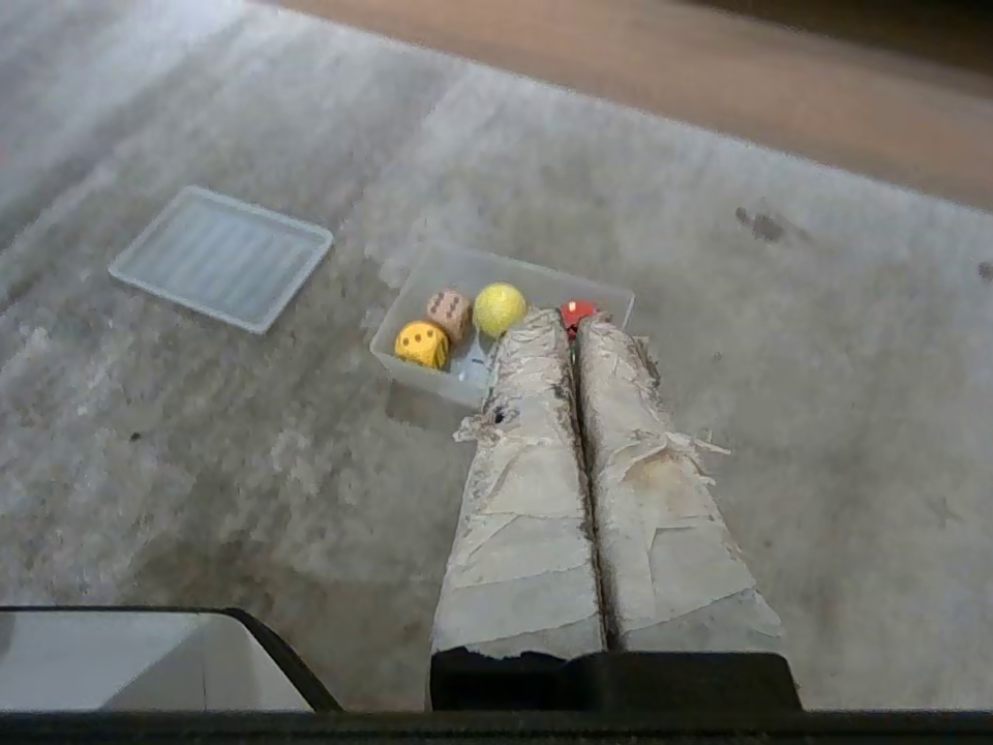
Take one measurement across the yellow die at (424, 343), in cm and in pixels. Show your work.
True span ≈ 6.0 cm
Edge pixels: (400, 335), (448, 351)
Apparent span = √((448 - 400)² + (351 - 335)²) = 51 px
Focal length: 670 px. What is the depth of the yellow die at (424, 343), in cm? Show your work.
Depth = focal length × true span / apparent span = 670 × 6.0 / 51 = 78.8 cm
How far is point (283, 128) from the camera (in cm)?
106.6
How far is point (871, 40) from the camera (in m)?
1.108
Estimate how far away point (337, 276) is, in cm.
90.3
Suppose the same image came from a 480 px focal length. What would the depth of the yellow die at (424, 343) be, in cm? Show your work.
Depth = focal length × true span / apparent span = 480 × 6.0 / 51 = 56.5 cm
